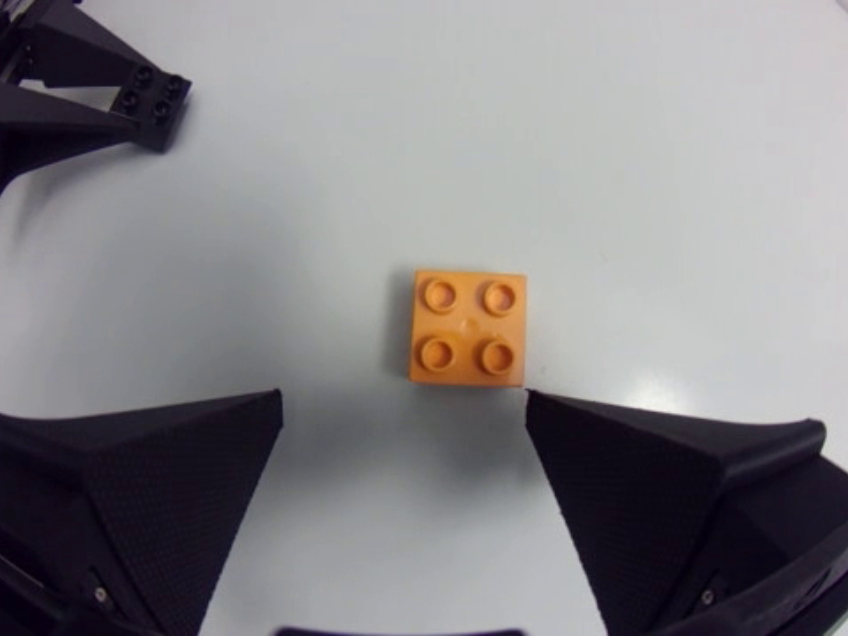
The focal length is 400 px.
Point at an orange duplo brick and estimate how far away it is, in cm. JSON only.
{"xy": [470, 306], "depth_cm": 11.0}
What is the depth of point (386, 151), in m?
0.142
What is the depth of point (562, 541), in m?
0.112
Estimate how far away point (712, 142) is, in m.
0.131
